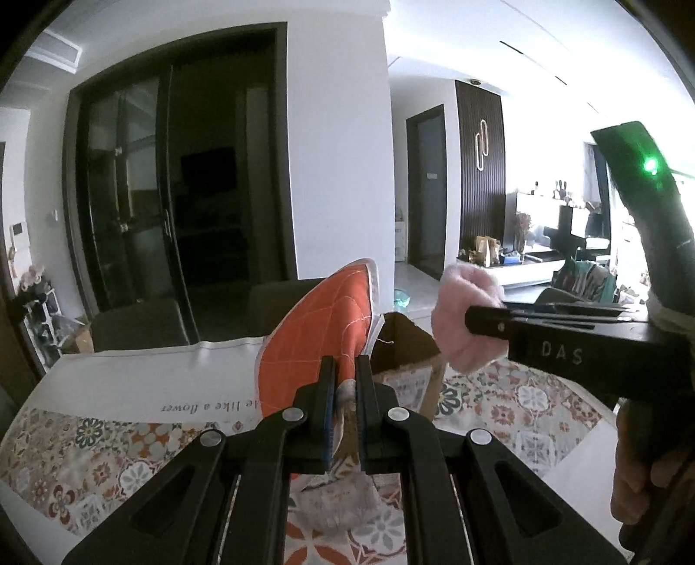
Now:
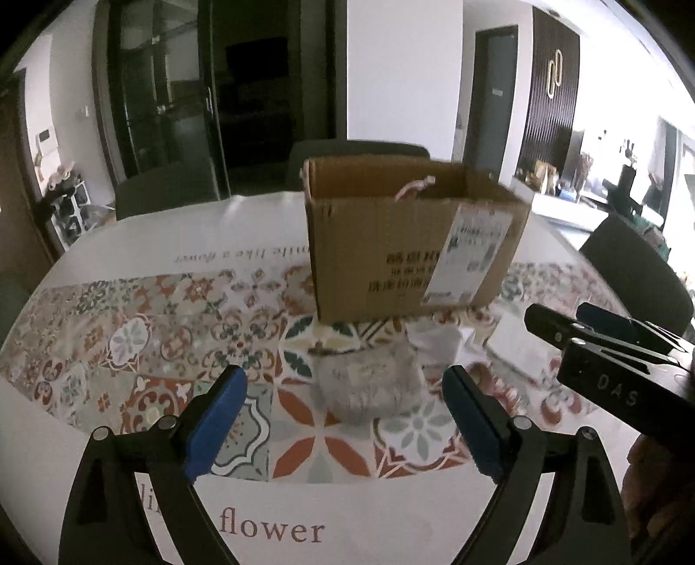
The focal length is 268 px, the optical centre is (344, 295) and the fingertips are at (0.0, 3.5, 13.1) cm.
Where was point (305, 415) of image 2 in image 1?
[297, 533]
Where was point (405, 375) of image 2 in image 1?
[364, 498]
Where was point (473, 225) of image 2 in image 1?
[399, 384]
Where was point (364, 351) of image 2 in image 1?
[332, 483]
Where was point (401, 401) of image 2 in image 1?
[364, 516]
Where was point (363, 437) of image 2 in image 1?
[342, 542]
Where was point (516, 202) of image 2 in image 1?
[434, 355]
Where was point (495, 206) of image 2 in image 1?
[415, 366]
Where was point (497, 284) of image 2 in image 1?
[433, 407]
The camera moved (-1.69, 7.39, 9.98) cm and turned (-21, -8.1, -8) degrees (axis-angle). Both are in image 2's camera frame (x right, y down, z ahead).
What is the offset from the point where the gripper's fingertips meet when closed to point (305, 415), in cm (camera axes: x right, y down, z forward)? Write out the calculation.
Match in image 1: (297, 533)
Lens distortion: too large to triangulate
Depth by eye ≈ 23.0 cm
Right of the camera ≈ -3.7 cm
Down from the camera ≈ 11.2 cm
From the fingertips = (right, down, depth) − fingertips = (-3.7, 11.2, 23.0) − (0.0, 3.5, 13.1) = (-3.7, 7.7, 9.9) cm
Between the fingers? no
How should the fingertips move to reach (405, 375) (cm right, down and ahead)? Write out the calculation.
Match in image 1: (364, 498)
Lens distortion: too large to triangulate
Depth by eye ≈ 23.6 cm
Right of the camera ≈ 5.6 cm
Down from the camera ≈ 7.4 cm
From the fingertips = (right, down, depth) − fingertips = (5.6, 7.4, 23.6) − (0.0, 3.5, 13.1) = (5.6, 3.9, 10.5) cm
Between the fingers? no
